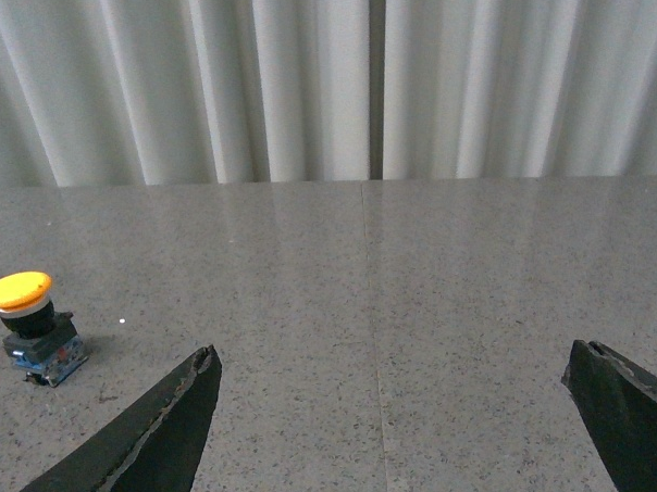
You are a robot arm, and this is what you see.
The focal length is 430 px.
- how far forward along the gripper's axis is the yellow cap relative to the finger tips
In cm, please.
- about 15.0 centimeters
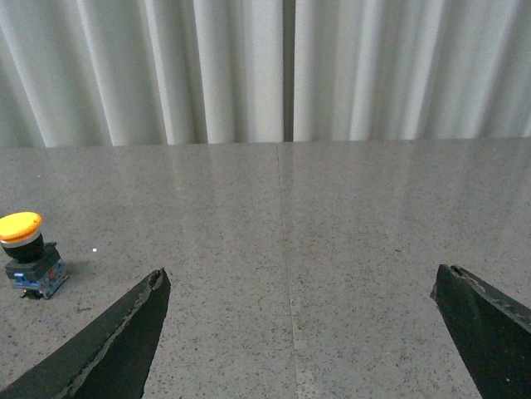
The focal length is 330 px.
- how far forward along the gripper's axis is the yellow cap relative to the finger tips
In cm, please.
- about 14.9 centimeters
